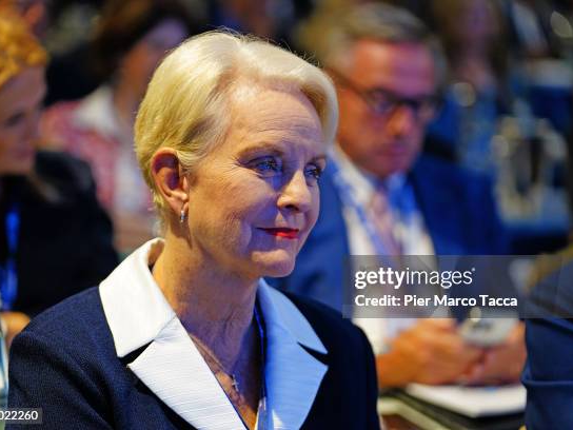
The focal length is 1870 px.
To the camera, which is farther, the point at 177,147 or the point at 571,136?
the point at 571,136

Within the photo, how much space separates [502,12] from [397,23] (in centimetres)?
411

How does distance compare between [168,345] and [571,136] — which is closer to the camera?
[168,345]

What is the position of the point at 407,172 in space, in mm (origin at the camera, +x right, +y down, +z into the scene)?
(383, -136, 5942)

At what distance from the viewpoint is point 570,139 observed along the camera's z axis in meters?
5.70

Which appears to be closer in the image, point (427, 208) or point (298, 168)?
point (298, 168)

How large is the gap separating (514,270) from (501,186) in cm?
467

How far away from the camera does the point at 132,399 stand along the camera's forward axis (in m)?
2.96

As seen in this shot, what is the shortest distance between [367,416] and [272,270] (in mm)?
575

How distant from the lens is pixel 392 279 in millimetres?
4145

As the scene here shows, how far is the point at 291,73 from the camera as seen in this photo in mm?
3172

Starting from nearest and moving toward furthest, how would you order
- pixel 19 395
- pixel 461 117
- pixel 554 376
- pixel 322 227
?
pixel 19 395, pixel 554 376, pixel 322 227, pixel 461 117

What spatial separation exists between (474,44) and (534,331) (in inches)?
234

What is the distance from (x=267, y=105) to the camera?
10.1 feet

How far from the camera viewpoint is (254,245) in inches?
120

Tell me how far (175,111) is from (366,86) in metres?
2.75

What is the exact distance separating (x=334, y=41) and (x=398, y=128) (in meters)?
0.50

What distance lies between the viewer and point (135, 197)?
23.3 feet

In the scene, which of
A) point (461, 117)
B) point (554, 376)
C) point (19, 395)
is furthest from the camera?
point (461, 117)

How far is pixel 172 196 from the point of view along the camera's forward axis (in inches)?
124

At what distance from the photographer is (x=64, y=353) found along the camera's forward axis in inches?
115

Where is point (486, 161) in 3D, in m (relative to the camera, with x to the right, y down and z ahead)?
(0.95, -0.25, 8.85)

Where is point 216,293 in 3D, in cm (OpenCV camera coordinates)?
(-12, 13, 320)
